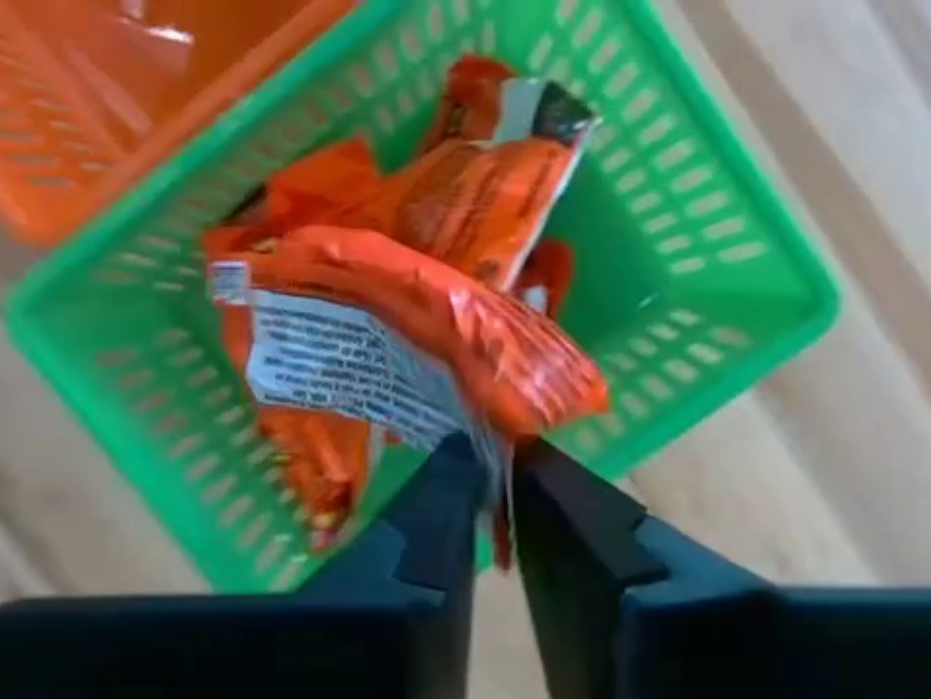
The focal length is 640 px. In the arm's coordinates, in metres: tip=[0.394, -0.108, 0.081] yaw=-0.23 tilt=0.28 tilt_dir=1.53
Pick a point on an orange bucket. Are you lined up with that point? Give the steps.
Orange bucket: pixel (61, 88)
Where the gripper would land: (495, 389)
Offset right in the image ≈ -0.129 m
Offset up in the image ≈ 0.090 m
Image right, in the arm's axes = (cos(yaw), sin(yaw)) = (cos(-0.23), sin(-0.23)) = (0.974, -0.228)
Image up, in the arm's axes = (-sin(yaw), cos(yaw)) = (0.228, 0.974)
Move = offset right × image right + offset up × image up = -0.129 × (0.974, -0.228) + 0.090 × (0.228, 0.974) = (-0.105, 0.117) m
Target = tip + move = (0.394, -0.108) + (-0.105, 0.117) = (0.289, 0.009) m
Length of the move = √((-0.105)² + 0.117²) = 0.157 m
Lined up (within 0.02 m)? 0.157 ≥ 0.02, so no
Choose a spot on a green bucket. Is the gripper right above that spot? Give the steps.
Green bucket: pixel (701, 295)
Where the gripper would land: (495, 389)
Offset right in the image ≈ 0.054 m
Offset up in the image ≈ 0.029 m
Image right, in the arm's axes = (cos(yaw), sin(yaw)) = (cos(-0.23), sin(-0.23)) = (0.974, -0.228)
Image up, in the arm's axes = (-sin(yaw), cos(yaw)) = (0.228, 0.974)
Move = offset right × image right + offset up × image up = 0.054 × (0.974, -0.228) + 0.029 × (0.228, 0.974) = (0.059, 0.016) m
Target = tip + move = (0.394, -0.108) + (0.059, 0.016) = (0.453, -0.092) m
Length of the move = √(0.059² + 0.016²) = 0.061 m
Lined up (within 0.02 m)? 0.061 ≥ 0.02, so no
